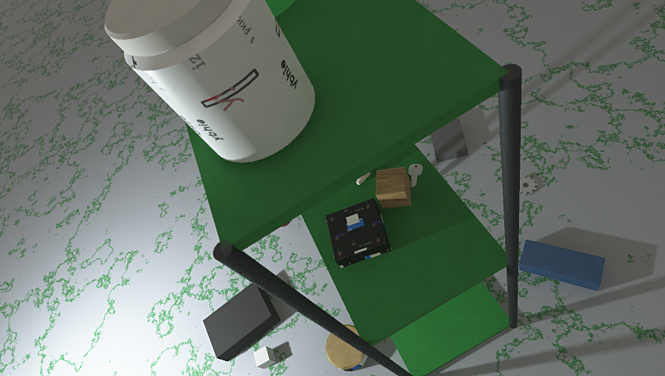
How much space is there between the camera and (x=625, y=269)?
2.404 feet

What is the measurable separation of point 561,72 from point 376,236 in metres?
0.75

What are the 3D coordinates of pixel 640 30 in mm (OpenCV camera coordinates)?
(737, -378, 976)

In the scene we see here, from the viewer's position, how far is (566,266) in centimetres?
73.9

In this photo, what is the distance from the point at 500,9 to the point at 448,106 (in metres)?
1.12

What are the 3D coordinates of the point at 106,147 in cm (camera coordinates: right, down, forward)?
(-85.7, -15.3, 154.5)

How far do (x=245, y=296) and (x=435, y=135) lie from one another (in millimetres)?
593

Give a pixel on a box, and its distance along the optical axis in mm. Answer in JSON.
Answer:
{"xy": [449, 142], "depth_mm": 976}

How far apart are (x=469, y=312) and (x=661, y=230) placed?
0.38 meters

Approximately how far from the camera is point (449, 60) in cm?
27.3

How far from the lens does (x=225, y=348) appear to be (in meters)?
0.89

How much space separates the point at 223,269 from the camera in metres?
1.05

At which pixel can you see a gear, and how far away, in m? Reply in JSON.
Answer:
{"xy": [530, 186], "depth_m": 0.867}

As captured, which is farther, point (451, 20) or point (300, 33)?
point (451, 20)

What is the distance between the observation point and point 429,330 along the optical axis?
30.99 inches

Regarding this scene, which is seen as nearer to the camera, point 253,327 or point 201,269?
point 253,327

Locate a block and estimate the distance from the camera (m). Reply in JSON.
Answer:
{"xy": [562, 265], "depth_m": 0.743}

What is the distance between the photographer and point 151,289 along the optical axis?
110.4cm

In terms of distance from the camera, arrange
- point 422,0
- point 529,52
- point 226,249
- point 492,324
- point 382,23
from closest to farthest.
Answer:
point 226,249, point 382,23, point 492,324, point 529,52, point 422,0

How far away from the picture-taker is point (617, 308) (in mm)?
707
